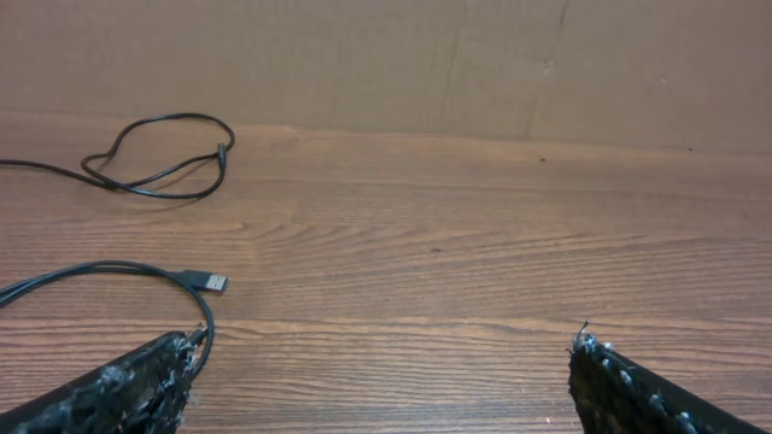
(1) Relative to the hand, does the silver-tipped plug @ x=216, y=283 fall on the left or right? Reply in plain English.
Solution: To line up with the silver-tipped plug @ x=216, y=283, the gripper must shift left.
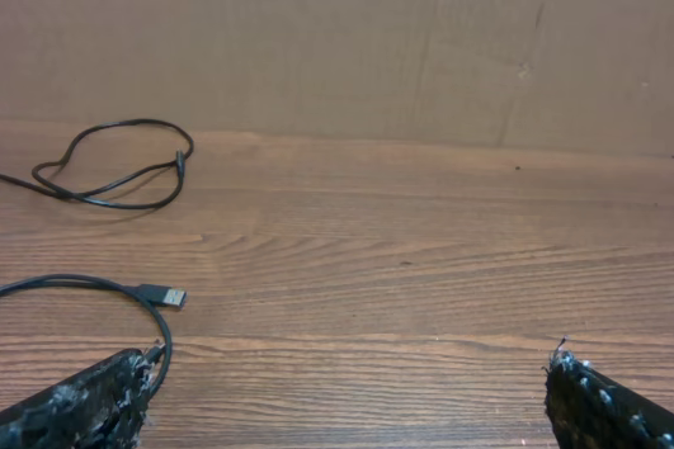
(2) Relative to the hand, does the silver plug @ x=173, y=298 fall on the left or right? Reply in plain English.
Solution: To line up with the silver plug @ x=173, y=298, the gripper must shift left.
